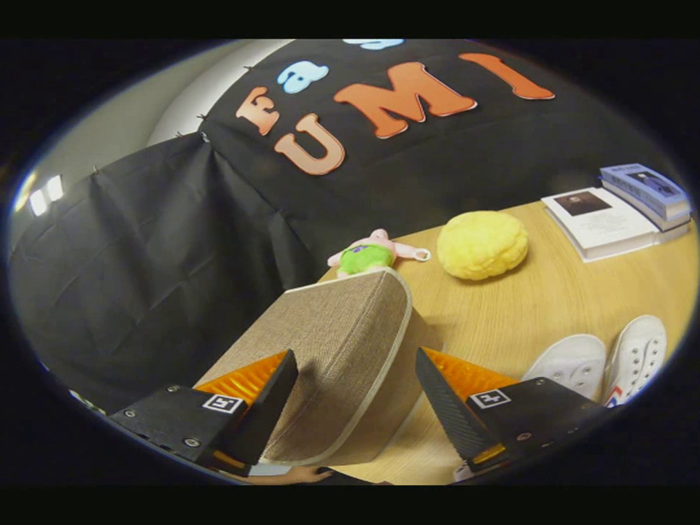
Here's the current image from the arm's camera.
[request] How much is the distance from the round yellow plush cushion located at (482, 245) to the light wooden desk located at (537, 306)? A rough figure will do.
[reply] approx 13 centimeters
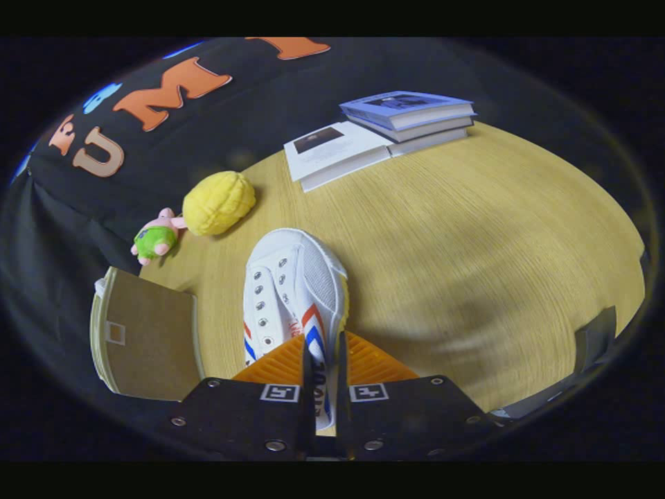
[request] How much is the distance from point (196, 134) to the yellow plush located at (218, 203)? A rough figure will do.
[reply] approx 43 centimeters
